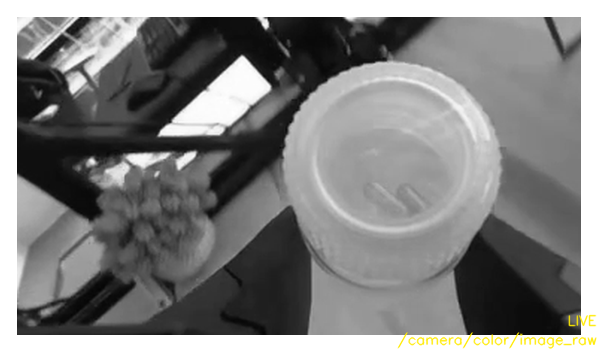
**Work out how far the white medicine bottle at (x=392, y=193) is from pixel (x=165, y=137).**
59.1 centimeters

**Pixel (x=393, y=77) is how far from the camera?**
7.6 centimeters

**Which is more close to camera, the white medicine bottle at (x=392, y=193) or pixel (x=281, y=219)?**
the white medicine bottle at (x=392, y=193)

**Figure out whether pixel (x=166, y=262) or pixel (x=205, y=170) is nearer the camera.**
pixel (x=166, y=262)

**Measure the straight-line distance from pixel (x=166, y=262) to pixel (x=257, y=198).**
14.2 centimeters

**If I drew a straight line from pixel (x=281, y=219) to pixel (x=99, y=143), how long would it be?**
56.5 centimeters

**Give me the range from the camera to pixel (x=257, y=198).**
65.6 centimeters

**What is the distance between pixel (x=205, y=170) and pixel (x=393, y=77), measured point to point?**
67.8 centimeters

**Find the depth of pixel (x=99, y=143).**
60.7 centimeters

